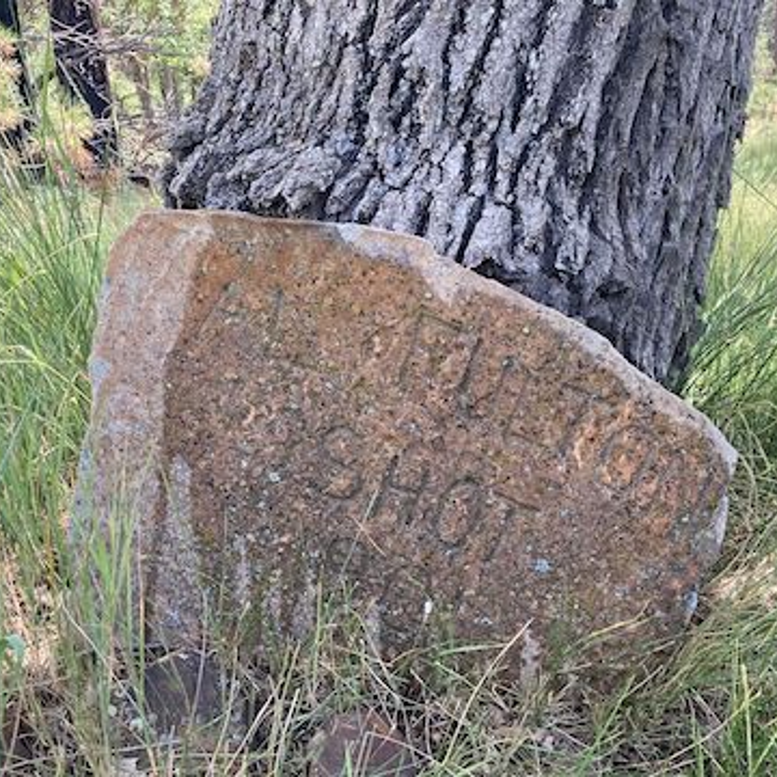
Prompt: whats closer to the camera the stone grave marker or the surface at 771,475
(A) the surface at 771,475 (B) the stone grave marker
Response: B

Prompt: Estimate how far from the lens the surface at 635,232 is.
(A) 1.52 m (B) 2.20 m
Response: A

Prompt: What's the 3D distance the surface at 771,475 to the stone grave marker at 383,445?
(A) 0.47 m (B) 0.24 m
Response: A

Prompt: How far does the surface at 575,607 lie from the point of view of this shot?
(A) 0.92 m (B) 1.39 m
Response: B

